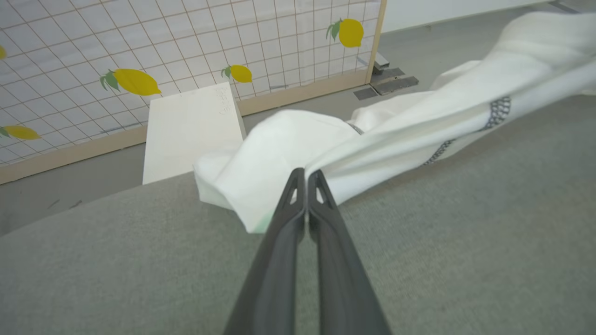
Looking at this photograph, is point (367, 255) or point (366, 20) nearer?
point (367, 255)

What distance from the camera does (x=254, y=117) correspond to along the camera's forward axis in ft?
2.47

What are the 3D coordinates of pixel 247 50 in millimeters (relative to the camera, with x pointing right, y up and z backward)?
(-131, 286, -593)

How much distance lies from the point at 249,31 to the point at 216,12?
8.6 cm

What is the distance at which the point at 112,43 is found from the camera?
480 mm

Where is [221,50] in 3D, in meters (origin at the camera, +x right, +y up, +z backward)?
(-0.190, 0.277, -0.570)

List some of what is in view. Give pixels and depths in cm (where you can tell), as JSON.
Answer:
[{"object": "garment", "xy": [418, 126]}, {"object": "rigid white box", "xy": [186, 130], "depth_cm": 54.5}, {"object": "lemon-patterned grid screen", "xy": [186, 42], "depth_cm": 53.0}]

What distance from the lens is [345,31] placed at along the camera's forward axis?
0.64m

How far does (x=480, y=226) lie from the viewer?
15.8 cm

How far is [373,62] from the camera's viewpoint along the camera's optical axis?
0.76 meters

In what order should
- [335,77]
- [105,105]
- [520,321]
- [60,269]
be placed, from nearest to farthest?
[520,321] < [60,269] < [105,105] < [335,77]

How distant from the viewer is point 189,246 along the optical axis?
0.545 feet

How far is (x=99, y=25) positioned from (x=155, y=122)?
226 mm

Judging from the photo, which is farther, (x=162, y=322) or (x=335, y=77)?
(x=335, y=77)

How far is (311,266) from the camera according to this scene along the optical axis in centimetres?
15.1

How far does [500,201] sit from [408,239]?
0.08 m

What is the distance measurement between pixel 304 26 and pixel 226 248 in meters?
0.60

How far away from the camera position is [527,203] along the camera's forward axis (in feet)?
0.54
